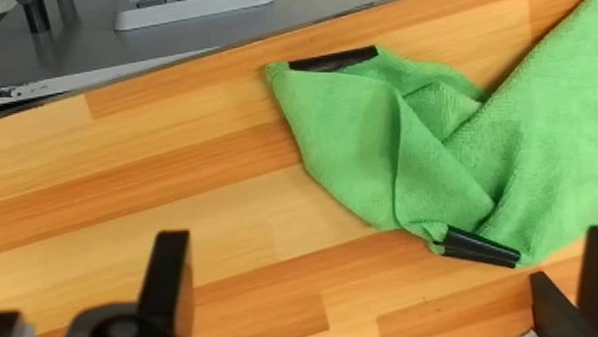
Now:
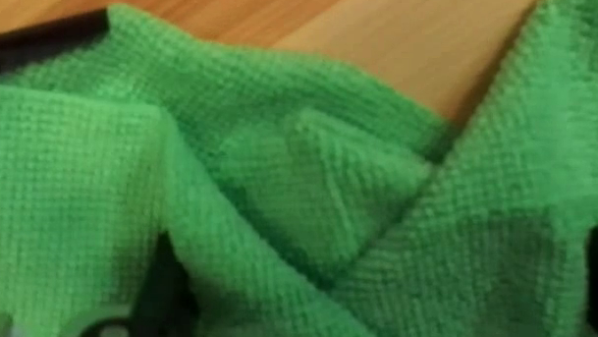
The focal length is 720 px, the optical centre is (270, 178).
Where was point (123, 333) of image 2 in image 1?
on the gripper
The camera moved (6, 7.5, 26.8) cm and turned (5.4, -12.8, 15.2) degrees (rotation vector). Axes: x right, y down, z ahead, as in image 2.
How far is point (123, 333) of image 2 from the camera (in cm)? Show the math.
Same point in image 1: it moves with the camera, so can't triangulate
Depth ≈ 11.3 cm
